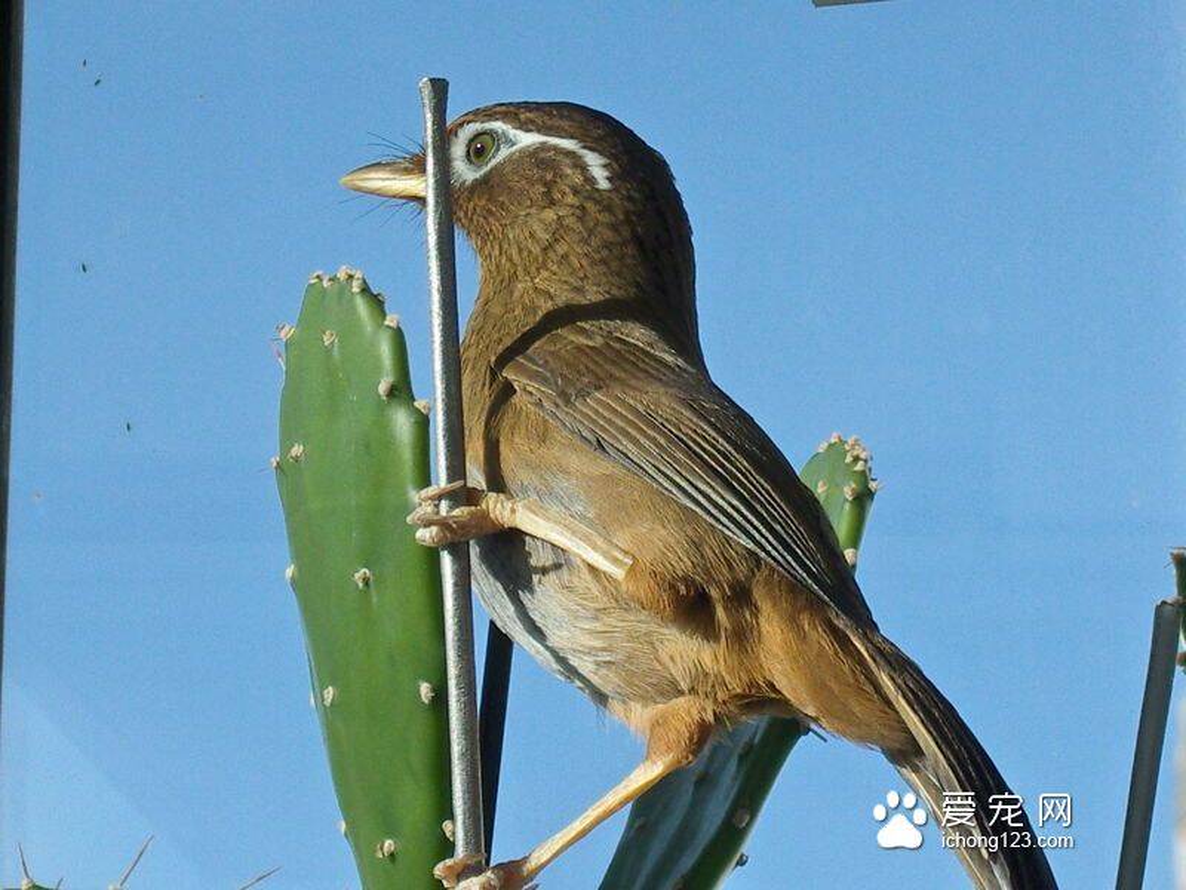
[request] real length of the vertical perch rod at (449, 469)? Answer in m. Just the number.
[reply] 0.14
